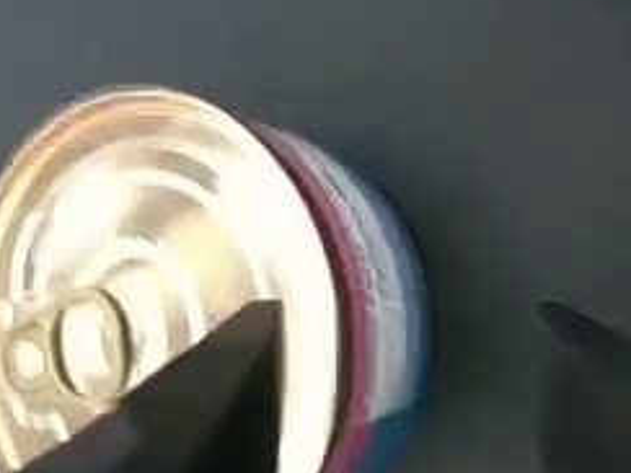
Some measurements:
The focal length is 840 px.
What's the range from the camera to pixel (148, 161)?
approximately 13.5 centimeters

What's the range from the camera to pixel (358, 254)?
approximately 13.6 centimeters

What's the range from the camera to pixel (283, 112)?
approximately 18.4 centimeters

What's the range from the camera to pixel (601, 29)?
approximately 15.0 centimeters

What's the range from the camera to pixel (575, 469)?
approximately 9.1 centimeters

